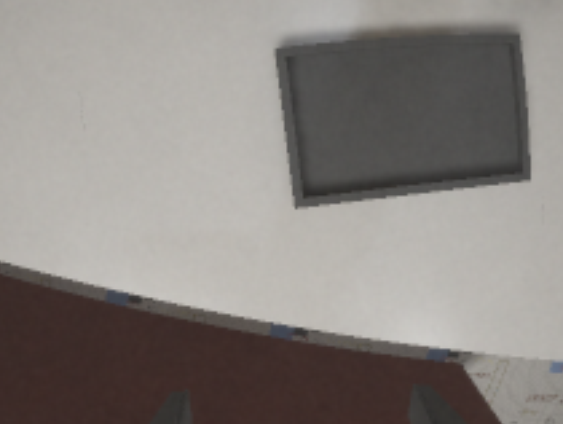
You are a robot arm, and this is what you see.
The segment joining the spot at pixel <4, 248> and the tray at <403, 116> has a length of 33 centimetres.
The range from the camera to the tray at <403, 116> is 32 centimetres.
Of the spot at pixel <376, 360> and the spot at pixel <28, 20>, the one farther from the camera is the spot at pixel <376, 360>.
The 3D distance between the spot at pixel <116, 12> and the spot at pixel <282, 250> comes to 21 centimetres.
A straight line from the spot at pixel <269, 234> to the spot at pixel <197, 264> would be 6 centimetres long.
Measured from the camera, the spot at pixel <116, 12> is 30 centimetres away.
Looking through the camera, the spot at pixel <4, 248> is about 34 centimetres away.
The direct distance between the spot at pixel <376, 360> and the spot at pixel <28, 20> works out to 96 centimetres.
